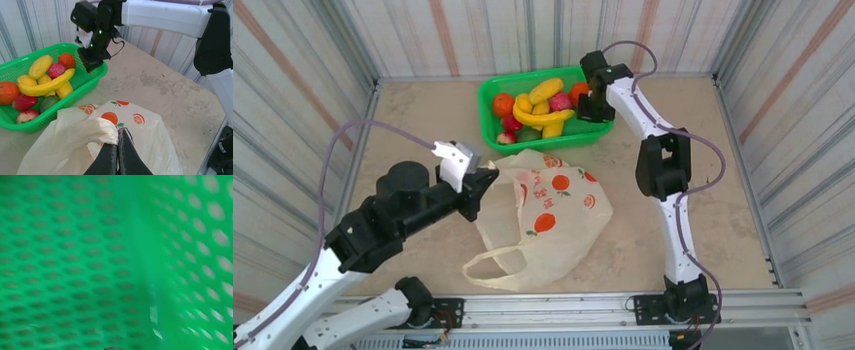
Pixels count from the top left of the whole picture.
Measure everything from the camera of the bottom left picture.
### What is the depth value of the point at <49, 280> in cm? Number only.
15.4

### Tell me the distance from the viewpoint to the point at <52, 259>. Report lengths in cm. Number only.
15.2

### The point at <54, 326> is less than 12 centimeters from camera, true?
No

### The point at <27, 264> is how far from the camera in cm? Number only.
15.3

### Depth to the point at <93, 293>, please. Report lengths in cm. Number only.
15.3

